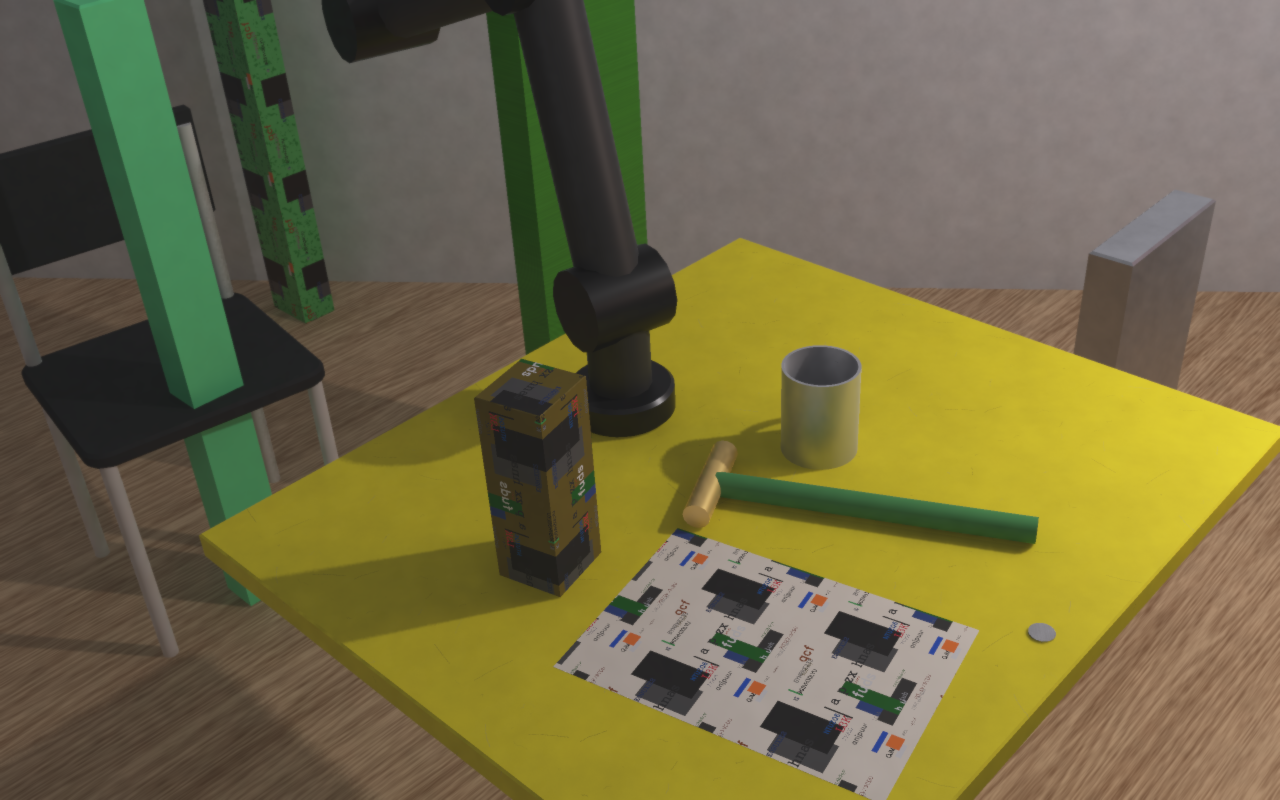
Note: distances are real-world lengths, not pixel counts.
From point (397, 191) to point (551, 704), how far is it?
2.59 m

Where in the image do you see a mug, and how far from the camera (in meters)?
[820,409], 1.267 meters

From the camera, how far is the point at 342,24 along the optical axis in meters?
1.36

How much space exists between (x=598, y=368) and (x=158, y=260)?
41.75 inches

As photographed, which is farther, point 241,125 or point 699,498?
point 241,125

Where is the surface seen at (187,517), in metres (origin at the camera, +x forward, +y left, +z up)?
(2.747, 0.961, -0.249)

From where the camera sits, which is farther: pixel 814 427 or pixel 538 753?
pixel 814 427

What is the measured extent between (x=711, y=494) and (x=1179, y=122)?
2.35 meters

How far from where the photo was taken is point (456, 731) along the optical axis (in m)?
1.04

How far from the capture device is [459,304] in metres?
3.48

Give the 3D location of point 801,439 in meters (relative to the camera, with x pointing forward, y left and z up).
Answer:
(1.294, -0.161, -0.040)

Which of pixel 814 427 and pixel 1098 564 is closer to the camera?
pixel 1098 564

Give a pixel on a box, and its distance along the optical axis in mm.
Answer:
[540,474], 1093 mm

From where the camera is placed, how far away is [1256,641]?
2282mm

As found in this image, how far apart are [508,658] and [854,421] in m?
0.43

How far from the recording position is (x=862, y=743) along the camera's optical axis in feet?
3.30

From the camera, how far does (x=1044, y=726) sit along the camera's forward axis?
7.038 feet

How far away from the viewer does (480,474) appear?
1330 millimetres

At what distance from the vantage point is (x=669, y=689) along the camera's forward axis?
1064mm
